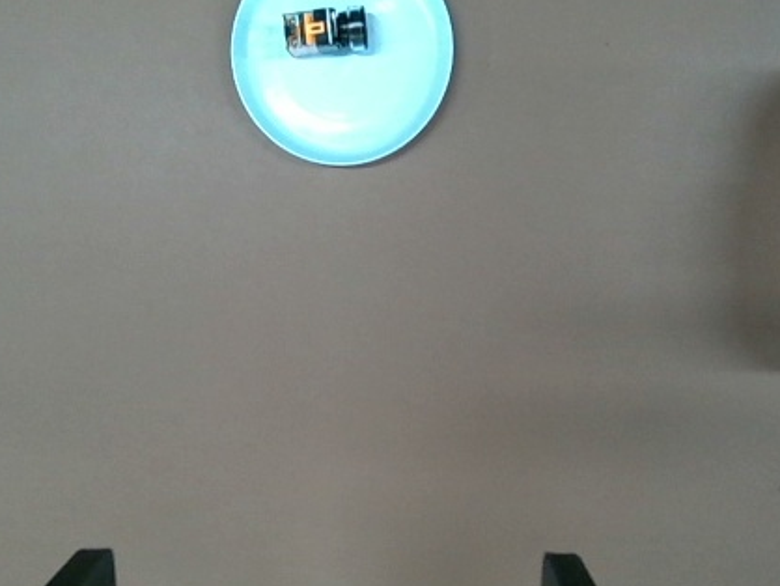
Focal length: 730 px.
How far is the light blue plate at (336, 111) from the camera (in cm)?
61.4
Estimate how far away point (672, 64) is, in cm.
60.1
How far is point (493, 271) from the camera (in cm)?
63.8
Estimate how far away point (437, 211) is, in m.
0.633
